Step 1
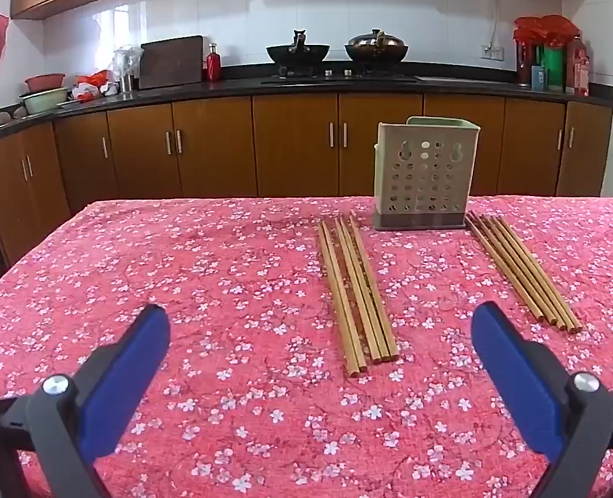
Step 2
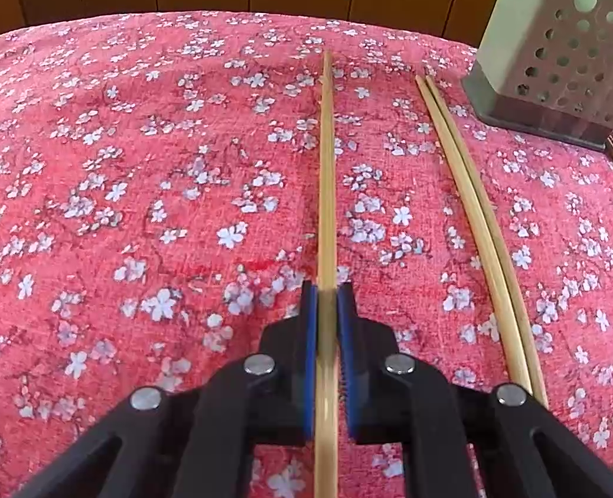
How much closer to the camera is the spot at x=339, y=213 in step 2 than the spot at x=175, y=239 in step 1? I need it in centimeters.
31.3 cm
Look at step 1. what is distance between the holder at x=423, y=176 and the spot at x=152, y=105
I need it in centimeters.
150.5 cm
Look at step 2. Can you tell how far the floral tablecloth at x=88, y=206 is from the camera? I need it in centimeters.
14.5 cm
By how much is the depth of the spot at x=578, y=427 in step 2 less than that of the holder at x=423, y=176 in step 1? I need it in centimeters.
34.5 cm
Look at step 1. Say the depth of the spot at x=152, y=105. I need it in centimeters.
151.8 cm
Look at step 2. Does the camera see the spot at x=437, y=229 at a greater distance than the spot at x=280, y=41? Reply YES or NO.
NO
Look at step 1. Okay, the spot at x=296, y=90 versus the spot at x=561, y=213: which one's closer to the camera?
the spot at x=561, y=213
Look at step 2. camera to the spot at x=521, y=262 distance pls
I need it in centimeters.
14.9 cm
